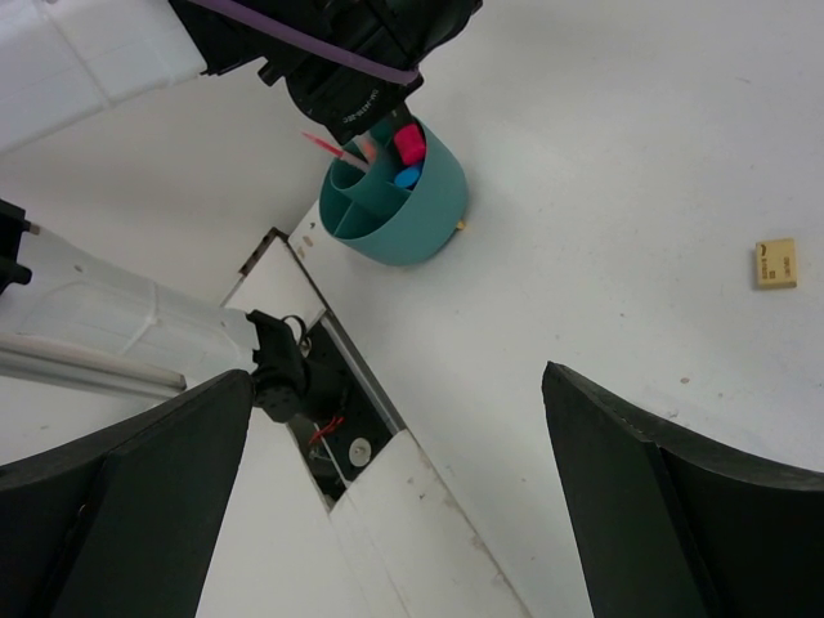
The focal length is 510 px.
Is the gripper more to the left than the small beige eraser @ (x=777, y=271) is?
yes
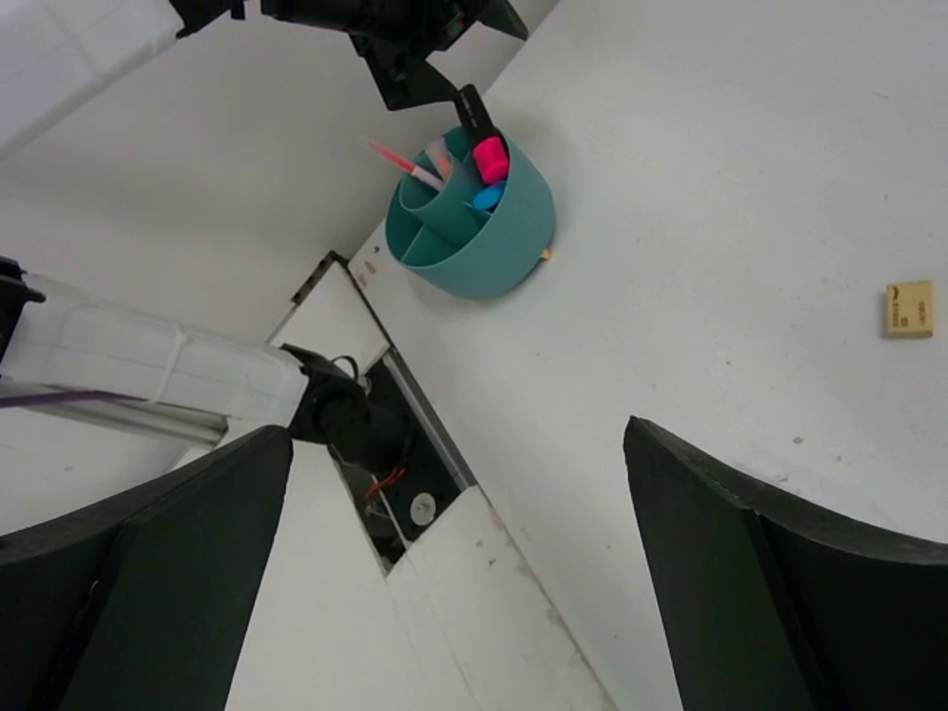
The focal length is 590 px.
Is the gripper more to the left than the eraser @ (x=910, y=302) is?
yes
